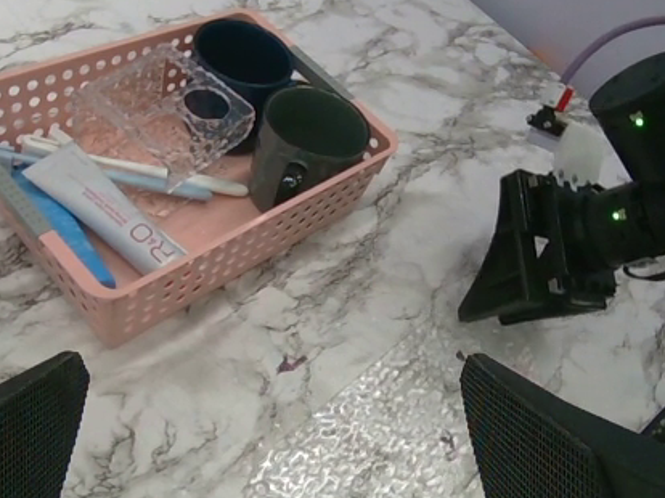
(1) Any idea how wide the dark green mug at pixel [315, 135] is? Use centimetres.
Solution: approx. 10.0cm
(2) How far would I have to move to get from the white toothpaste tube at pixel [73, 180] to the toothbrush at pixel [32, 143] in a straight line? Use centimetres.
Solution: approx. 4.9cm
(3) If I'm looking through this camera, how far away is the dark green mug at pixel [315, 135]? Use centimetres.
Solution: approx. 53.4cm
